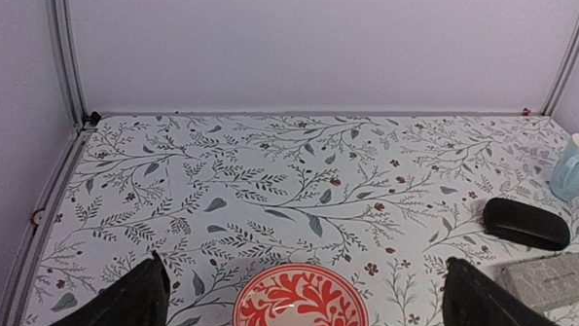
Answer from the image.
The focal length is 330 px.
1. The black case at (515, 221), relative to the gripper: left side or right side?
right
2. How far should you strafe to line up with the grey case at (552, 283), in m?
right: 0.310 metres
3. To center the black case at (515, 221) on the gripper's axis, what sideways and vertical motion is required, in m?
right: 0.301 metres, down: 0.220 metres
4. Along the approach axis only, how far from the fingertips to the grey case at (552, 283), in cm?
~11.5 centimetres
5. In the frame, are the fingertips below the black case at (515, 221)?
yes
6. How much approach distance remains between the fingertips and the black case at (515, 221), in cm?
~22.7 centimetres
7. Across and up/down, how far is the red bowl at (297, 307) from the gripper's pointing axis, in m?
left: 0.007 metres, down: 0.208 metres
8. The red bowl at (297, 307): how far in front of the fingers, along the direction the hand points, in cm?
~11.6 centimetres
